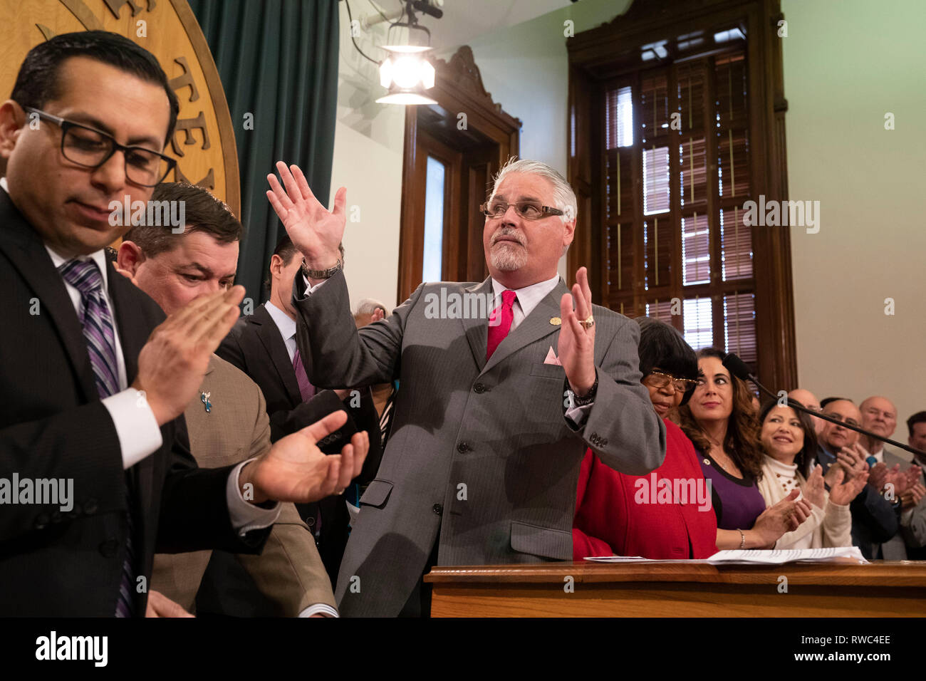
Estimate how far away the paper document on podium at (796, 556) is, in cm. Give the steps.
Edge pixels: (706, 559), (862, 555)
Real size ≈ 27.4 cm
Size in pixels = √((862 − 706)² + (559 − 555)²) = 156 px
Focal length ≈ 800 px
Distance from the camera = focal length × real size / size in pixels = 800 × 27.4 / 156 = 140.5 cm
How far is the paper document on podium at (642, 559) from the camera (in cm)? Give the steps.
Edge pixels: (582, 559), (707, 559)
Real size ≈ 25.7 cm
Size in pixels = 707 − 582 = 125 px
Distance from the camera = focal length × real size / size in pixels = 800 × 25.7 / 125 = 164.5 cm
